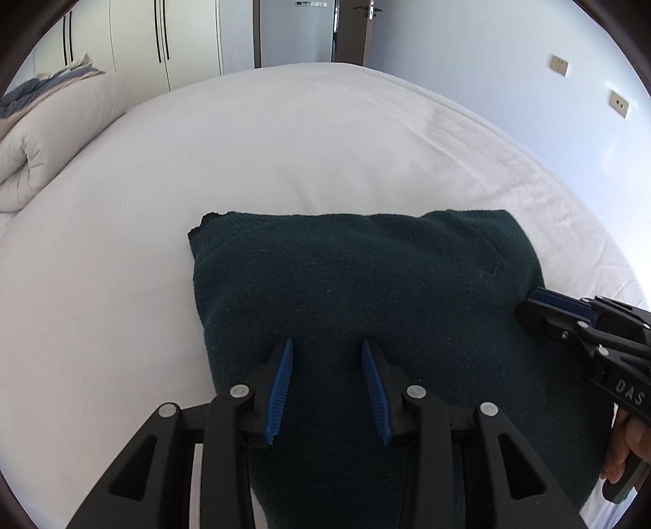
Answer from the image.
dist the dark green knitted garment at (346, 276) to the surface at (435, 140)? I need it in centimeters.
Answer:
28.5
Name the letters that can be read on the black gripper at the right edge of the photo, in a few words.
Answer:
White letters reading "DAS"
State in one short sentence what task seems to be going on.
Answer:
A piece of clothing seems to be being folded or arranged on a bed with two grippers.
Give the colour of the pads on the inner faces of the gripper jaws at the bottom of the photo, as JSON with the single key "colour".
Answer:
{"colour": "blue"}
